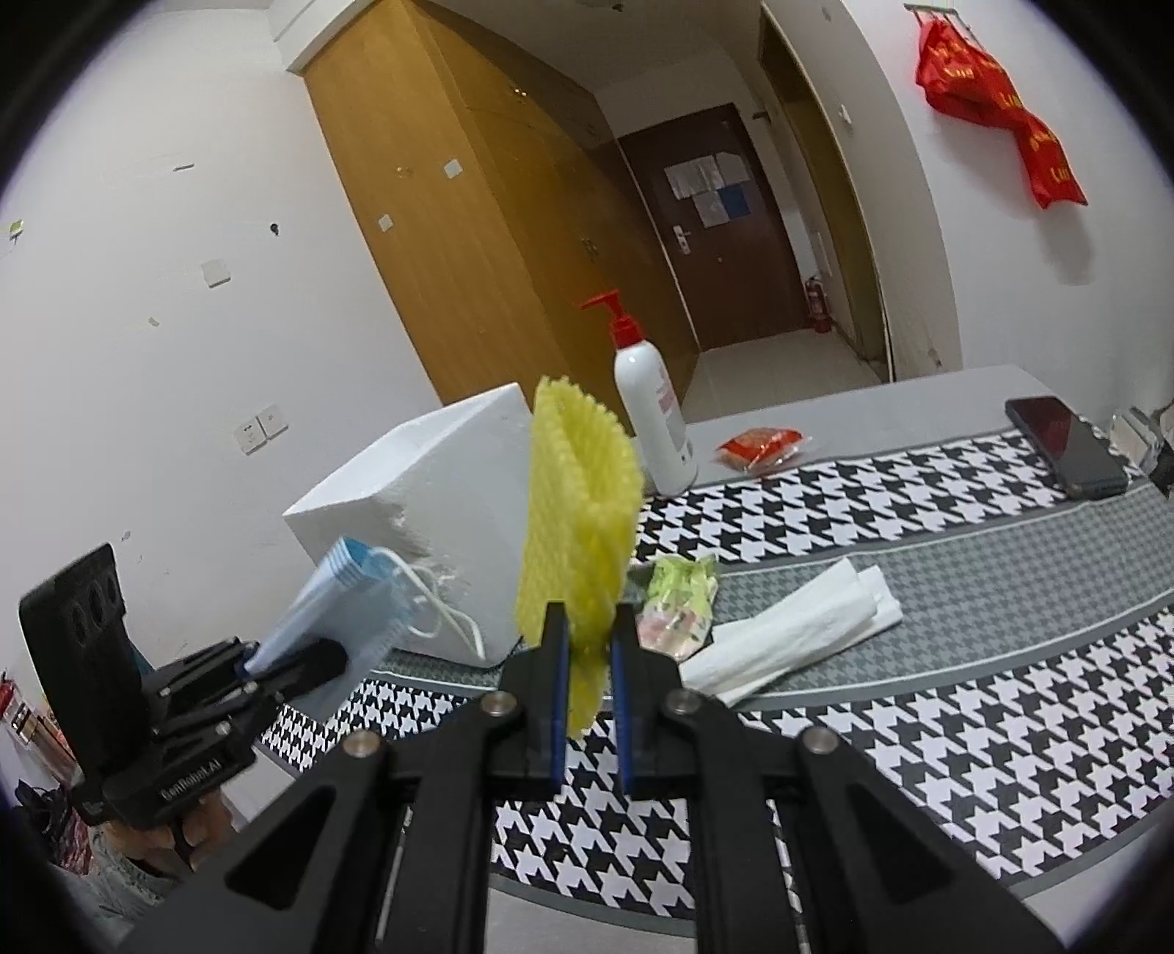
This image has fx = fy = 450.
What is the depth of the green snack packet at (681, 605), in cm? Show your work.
True size ≈ 4.3 cm
Opposite edges: (644, 599), (712, 611)
Size in the image = √((712 - 644)² + (611 - 599)²) = 69 px
Depth = focal length × true size / size in the image = 450 × 4.3 / 69 = 28.0 cm
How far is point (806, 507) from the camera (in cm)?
33.4
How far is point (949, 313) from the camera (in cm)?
92.2
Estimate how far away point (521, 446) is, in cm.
35.9
